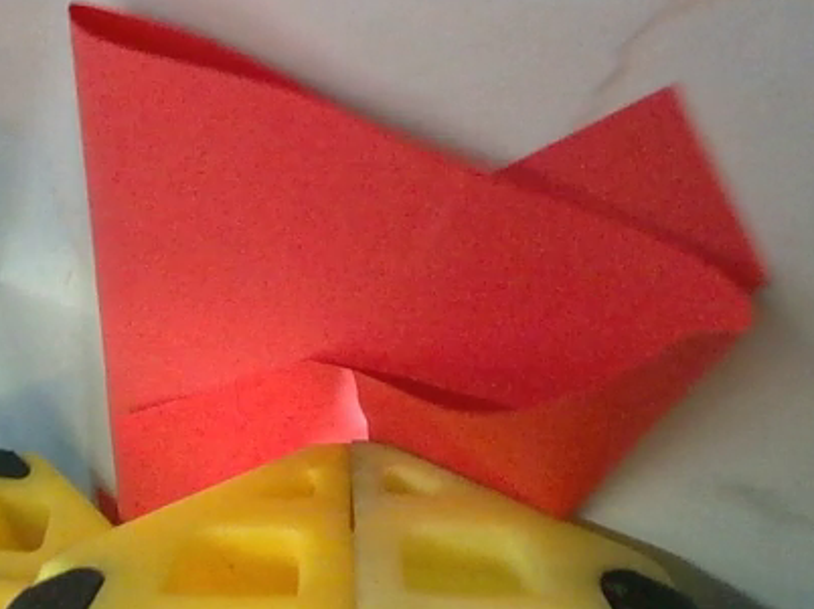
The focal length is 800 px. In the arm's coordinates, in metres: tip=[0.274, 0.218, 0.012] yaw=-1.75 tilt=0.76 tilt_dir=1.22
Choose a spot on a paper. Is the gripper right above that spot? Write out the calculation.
Paper: pixel (302, 266)
Going straight down, the gripper lands at: (364, 477)
Error right in the picture ≈ -0.008 m
Error up in the picture ≈ 0.025 m
Picture right, in the arm's axes = (cos(yaw), sin(yaw)) = (cos(-1.75), sin(-1.75)) = (-0.178, -0.984)
Picture up, in the arm's axes = (-sin(yaw), cos(yaw)) = (0.984, -0.178)
Move = error right × picture right + error up × picture up = -0.008 × (-0.178, -0.984) + 0.025 × (0.984, -0.178) = (0.026, 0.003) m
Goal = tip + move = (0.274, 0.218) + (0.026, 0.003) = (0.300, 0.221) m
Length of the move = √(0.026² + 0.003²) = 0.026 m
Lined up (within 0.02 m)? 0.026 ≥ 0.02, so no
